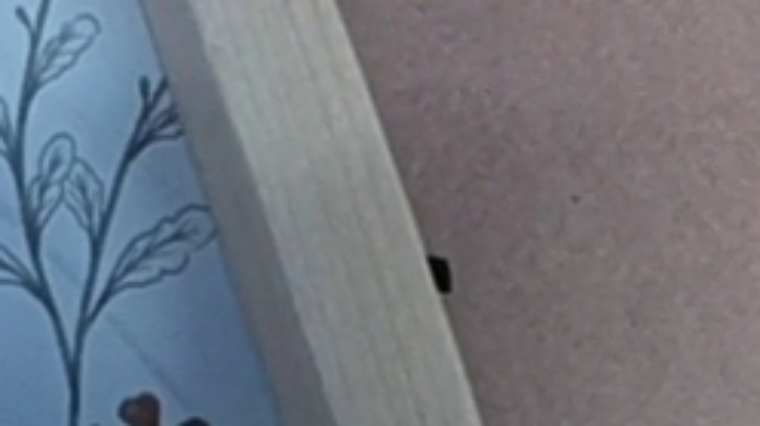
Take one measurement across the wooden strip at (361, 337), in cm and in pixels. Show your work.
Actual span ≈ 2.4 cm
Edges: (270, 369), (441, 311)
Span in pixels = √((441 − 270)² + (369 − 311)²) = 181 px
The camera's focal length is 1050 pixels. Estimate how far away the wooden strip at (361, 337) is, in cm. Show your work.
Distance = focal length × actual span ÷ span in pixels = 1050 × 2.4 ÷ 181 = 13.9 cm
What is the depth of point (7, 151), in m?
0.139
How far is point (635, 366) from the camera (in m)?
0.154
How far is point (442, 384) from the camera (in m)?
0.128
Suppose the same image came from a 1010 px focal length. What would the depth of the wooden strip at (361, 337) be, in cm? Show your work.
Distance = focal length × actual span ÷ span in pixels = 1010 × 2.4 ÷ 181 = 13.4 cm
